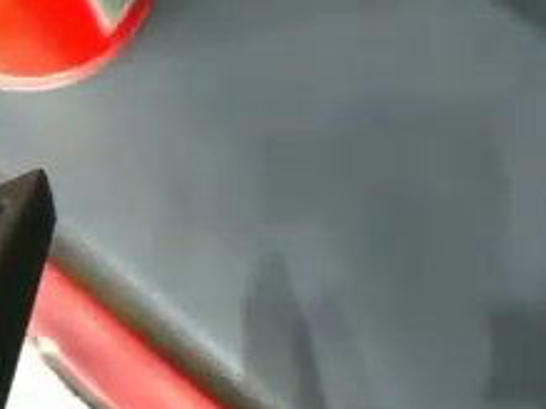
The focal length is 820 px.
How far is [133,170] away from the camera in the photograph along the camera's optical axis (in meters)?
0.235

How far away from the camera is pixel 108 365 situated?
22.2 cm

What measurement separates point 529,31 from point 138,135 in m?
0.122

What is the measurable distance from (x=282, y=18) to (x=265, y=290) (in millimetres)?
87

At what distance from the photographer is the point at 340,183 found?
0.230m

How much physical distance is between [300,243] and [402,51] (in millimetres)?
69

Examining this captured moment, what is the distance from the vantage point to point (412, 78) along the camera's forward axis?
241mm

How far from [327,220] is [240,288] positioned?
0.031m

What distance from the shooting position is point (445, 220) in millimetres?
224

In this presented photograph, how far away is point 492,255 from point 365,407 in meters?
0.054

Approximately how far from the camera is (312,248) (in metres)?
0.223

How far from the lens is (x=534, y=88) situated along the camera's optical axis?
237 mm

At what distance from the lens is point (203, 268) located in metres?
0.223

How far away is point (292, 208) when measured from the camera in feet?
0.747

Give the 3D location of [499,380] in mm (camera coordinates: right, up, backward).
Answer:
(59, -46, -206)

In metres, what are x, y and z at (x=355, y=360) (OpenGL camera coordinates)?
(0.022, -0.041, -0.211)

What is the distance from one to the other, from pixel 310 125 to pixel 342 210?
0.028 metres

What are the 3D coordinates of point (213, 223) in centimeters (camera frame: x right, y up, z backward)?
(-1.6, -0.5, -22.7)
